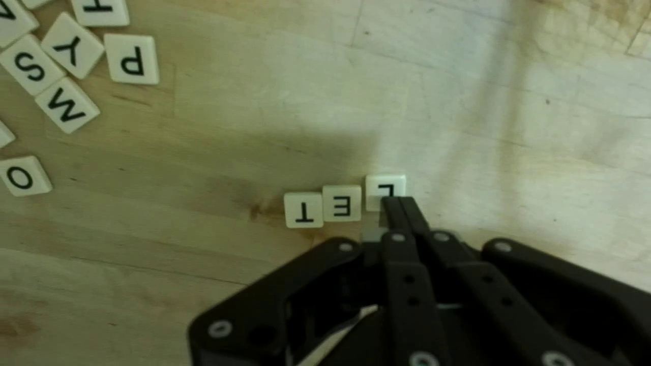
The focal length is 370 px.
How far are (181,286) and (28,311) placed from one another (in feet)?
0.315

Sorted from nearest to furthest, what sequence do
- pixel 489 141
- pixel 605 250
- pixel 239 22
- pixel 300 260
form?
pixel 300 260, pixel 239 22, pixel 489 141, pixel 605 250

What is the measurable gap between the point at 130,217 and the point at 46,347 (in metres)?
0.124

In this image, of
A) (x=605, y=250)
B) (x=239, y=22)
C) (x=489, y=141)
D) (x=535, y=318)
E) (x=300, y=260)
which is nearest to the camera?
(x=535, y=318)

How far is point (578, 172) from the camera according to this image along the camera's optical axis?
0.177 m

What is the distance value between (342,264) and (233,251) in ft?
0.343

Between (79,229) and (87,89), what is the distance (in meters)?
0.077

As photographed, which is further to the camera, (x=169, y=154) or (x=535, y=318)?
(x=169, y=154)

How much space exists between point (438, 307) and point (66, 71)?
0.169 m

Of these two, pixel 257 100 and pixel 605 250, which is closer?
pixel 257 100

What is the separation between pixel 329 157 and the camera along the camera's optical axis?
0.175m

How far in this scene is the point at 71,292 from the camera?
214mm

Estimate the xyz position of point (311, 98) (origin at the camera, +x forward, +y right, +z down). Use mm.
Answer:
(162, -7, -37)

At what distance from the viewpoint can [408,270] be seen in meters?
0.101

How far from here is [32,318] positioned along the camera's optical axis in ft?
0.735

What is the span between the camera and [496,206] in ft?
0.611

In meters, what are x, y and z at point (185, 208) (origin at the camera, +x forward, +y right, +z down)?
(0.188, -0.072, 0.012)

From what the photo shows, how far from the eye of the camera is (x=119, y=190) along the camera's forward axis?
7.22 inches

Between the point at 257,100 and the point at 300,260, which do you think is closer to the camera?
the point at 300,260

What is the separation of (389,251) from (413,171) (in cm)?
6.9

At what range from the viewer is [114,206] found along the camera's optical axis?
188 millimetres

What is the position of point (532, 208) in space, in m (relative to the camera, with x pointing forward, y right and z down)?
(0.187, 0.102, 0.012)

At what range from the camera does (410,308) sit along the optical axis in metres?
0.085
